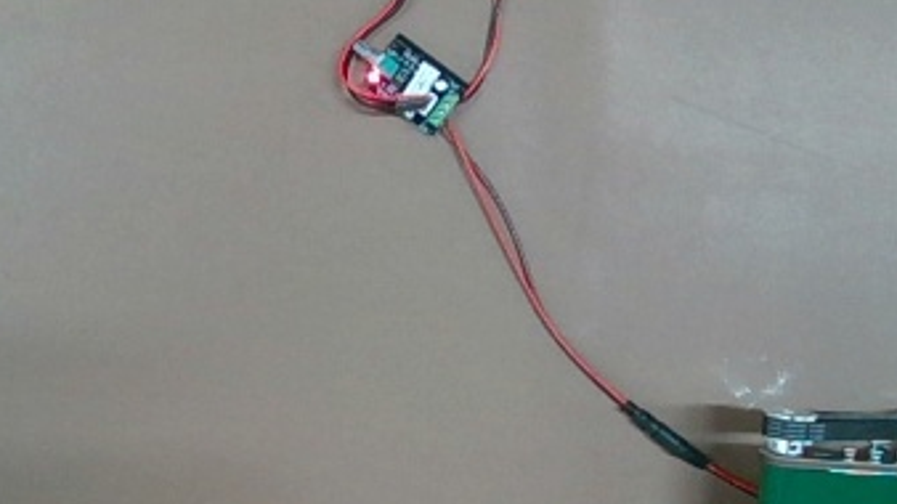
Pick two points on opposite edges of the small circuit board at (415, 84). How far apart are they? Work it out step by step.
True size: about 5.0 cm
Edge pixels: (381, 59), (453, 113)
Size in the image = sqrt((453 - 381)^2 + (113 - 59)^2) = 90 px
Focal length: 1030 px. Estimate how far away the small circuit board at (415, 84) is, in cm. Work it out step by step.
Depth = focal length * true size / size in the image = 1030 * 5.0 / 90 = 57.2 cm
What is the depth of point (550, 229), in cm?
58.5
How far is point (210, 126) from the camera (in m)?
0.576
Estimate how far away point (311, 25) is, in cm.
57.2
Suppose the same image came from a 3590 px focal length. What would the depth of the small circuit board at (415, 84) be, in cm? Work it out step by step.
Depth = focal length * true size / size in the image = 3590 * 5.0 / 90 = 199.4 cm
